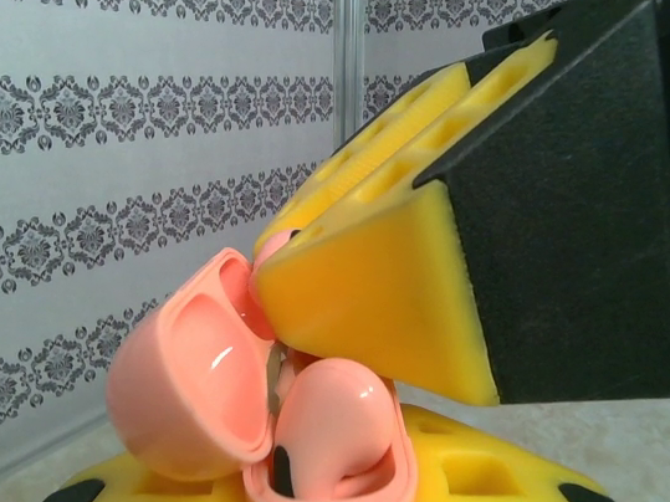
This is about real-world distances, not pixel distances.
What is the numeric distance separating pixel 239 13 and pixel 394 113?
23.83 inches

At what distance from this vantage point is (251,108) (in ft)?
2.252

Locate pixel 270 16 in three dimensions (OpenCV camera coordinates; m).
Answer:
(-0.090, -0.327, 0.679)

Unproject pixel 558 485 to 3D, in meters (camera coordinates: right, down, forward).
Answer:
(0.029, 0.030, 0.063)

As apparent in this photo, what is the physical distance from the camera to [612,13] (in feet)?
0.212

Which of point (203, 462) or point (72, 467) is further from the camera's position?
point (72, 467)

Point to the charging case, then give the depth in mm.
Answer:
[179,384], 52 mm

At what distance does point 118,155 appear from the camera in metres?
0.542

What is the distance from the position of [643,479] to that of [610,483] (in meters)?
0.034

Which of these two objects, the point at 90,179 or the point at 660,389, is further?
the point at 90,179

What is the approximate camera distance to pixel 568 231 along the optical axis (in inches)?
2.56

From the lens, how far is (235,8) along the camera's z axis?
629 mm

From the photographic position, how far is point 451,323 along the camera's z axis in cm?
6.8

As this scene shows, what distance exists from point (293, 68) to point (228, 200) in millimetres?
229

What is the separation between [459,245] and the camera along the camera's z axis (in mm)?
64

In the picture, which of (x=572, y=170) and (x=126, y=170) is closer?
(x=572, y=170)

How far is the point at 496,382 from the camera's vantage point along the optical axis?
7.1 centimetres

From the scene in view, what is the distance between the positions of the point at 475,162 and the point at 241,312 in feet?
0.138
